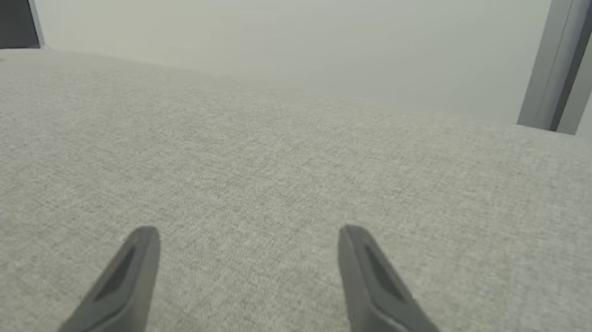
Is pixel (275, 243) less than 8 centimetres away from where the picture was taken?

no

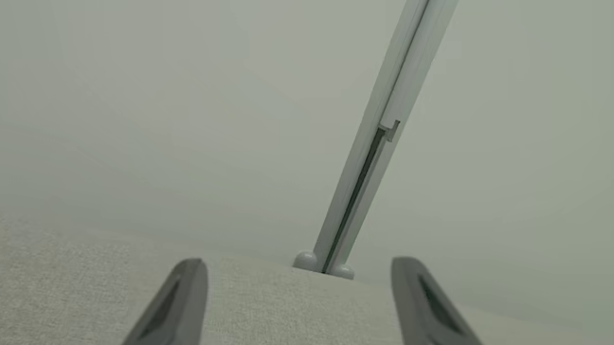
Is pixel (517, 72) less than 29 centimetres away from where the picture was taken?

no

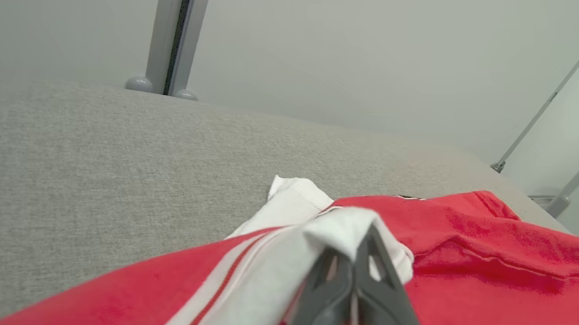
Is pixel (407, 234) less than 14 centimetres away from where the picture was taken?

no

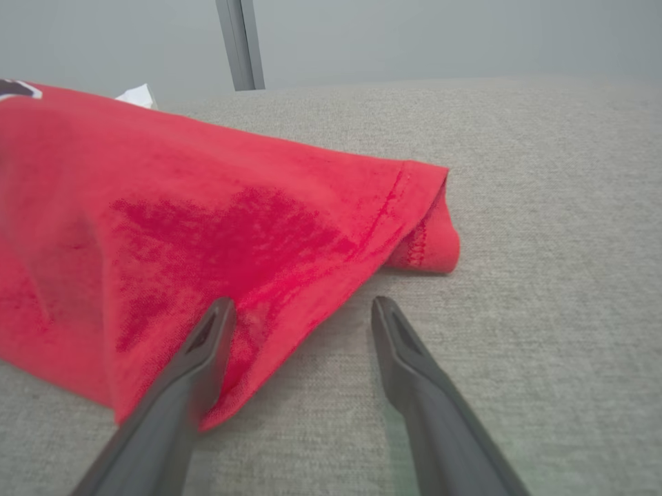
Is pixel (337, 330) less than 24 centimetres away from where the picture was taken?

yes

